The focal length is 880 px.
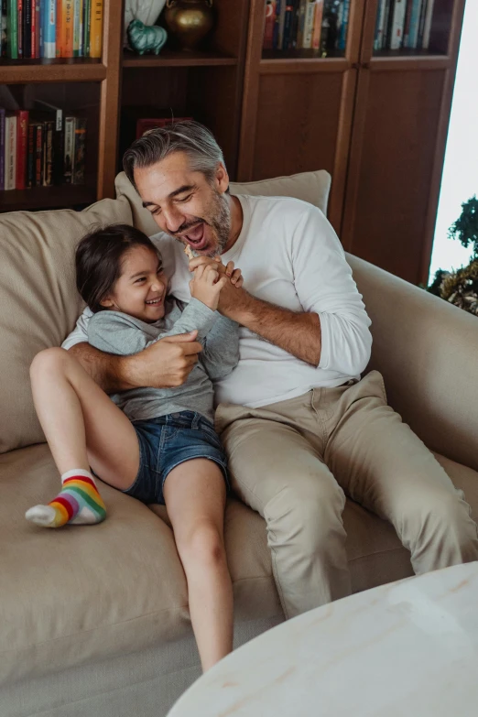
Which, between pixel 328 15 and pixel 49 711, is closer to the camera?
pixel 49 711

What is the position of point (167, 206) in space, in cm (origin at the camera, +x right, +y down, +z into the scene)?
(-16, -33, 192)

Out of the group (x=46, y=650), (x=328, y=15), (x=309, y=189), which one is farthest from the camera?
(x=328, y=15)

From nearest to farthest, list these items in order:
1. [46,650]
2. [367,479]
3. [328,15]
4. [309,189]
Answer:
[46,650]
[367,479]
[309,189]
[328,15]

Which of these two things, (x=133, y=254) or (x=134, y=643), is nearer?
(x=134, y=643)

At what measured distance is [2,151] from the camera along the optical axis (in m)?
2.53

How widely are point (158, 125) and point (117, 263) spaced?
3.51 ft

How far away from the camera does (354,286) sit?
1.99 m

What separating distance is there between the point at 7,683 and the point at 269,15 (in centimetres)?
218

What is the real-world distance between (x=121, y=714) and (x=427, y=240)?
227 cm

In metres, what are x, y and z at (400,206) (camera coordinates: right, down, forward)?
(0.60, -0.56, 3.27)

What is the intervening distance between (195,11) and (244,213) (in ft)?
3.31

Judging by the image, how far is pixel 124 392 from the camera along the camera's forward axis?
1891 millimetres

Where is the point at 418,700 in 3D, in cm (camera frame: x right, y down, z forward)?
(22, 41, 106)

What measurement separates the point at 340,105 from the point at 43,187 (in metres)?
1.04

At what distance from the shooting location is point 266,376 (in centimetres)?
196

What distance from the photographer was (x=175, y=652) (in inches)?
64.5

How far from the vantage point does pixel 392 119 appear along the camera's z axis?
10.2 ft

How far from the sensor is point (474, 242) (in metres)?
2.61

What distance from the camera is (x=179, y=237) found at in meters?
1.96

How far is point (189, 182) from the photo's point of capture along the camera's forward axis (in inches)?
75.8

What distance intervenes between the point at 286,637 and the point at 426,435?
101cm

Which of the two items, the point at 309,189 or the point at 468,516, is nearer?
the point at 468,516
